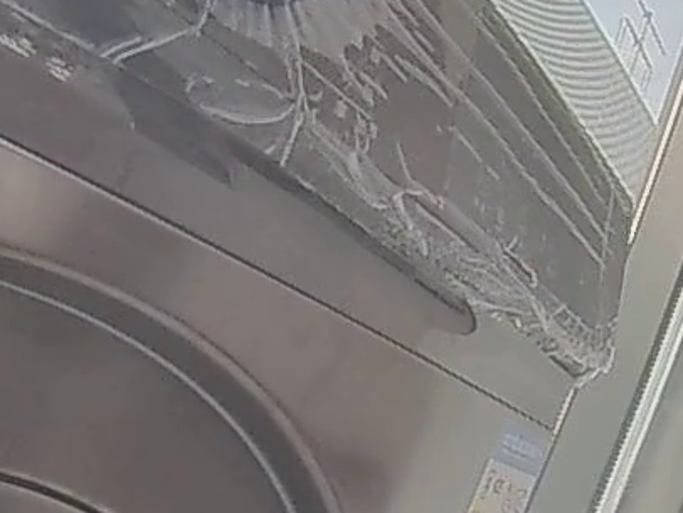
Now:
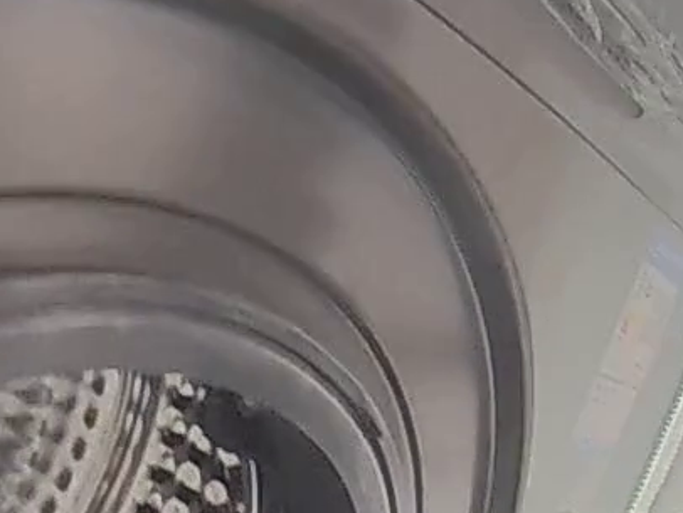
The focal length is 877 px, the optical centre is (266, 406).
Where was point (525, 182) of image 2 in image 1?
[340, 401]
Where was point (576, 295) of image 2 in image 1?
[408, 501]
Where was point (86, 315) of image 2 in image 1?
out of view
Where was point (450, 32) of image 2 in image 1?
[239, 265]
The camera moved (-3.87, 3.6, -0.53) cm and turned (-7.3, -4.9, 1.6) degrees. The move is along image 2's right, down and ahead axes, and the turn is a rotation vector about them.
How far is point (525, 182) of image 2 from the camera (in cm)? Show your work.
In image 1: (340, 401)
Lens distortion: too large to triangulate
Estimated depth ≈ 27.8 cm
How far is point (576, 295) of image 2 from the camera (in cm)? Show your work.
In image 1: (408, 501)
Lens distortion: too large to triangulate
Estimated depth ≈ 33.2 cm
